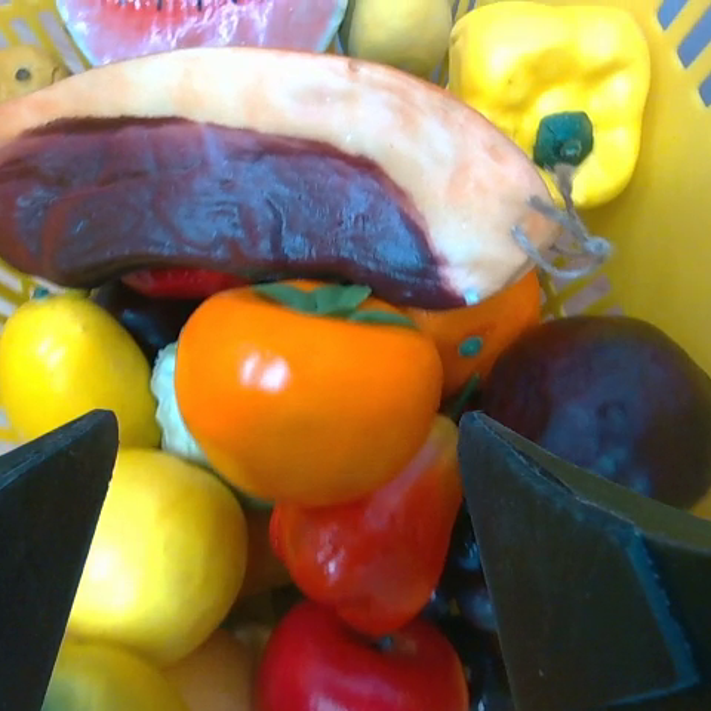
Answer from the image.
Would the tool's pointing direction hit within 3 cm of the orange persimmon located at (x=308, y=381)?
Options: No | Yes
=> Yes
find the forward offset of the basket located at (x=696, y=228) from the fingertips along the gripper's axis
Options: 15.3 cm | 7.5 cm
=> 7.5 cm
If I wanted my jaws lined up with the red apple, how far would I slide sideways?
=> right: 1.1 cm
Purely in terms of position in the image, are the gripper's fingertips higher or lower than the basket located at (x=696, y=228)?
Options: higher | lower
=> lower
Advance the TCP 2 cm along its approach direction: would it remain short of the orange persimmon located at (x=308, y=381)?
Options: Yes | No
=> No
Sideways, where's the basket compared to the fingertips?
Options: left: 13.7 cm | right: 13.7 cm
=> right: 13.7 cm
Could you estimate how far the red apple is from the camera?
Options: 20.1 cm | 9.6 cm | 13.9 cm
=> 20.1 cm
